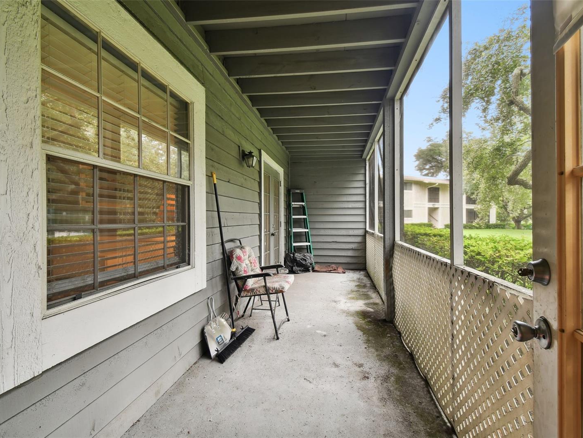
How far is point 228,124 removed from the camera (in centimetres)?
294

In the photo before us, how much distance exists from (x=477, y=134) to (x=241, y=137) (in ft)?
8.24

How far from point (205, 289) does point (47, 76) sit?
1.78 metres

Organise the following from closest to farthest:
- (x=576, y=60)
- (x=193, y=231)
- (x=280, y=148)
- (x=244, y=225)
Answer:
(x=576, y=60), (x=193, y=231), (x=244, y=225), (x=280, y=148)

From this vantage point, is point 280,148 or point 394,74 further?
point 280,148

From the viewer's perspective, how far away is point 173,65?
6.31ft

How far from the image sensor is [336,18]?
228 centimetres

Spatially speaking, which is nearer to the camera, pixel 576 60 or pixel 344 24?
pixel 576 60

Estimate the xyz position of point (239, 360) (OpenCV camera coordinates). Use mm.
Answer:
(-441, 1201, 2299)

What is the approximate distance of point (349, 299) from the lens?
4012mm

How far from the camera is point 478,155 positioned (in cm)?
162

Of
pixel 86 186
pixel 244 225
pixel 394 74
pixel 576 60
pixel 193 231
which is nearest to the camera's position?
pixel 576 60

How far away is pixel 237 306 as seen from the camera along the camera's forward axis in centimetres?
320

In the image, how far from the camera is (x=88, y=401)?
4.23ft

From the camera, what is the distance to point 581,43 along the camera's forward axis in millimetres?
676

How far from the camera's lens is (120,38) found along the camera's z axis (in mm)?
1456

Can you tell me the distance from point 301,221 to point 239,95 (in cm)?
389

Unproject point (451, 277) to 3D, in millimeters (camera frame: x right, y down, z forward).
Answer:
(973, 355, 1612)

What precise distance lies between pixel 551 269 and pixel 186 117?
7.59ft

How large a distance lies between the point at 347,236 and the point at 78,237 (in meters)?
5.72

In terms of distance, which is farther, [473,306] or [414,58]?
[414,58]

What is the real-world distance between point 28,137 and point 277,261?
15.9 ft

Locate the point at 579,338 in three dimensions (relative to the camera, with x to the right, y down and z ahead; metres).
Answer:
(0.75, 0.31, 0.68)
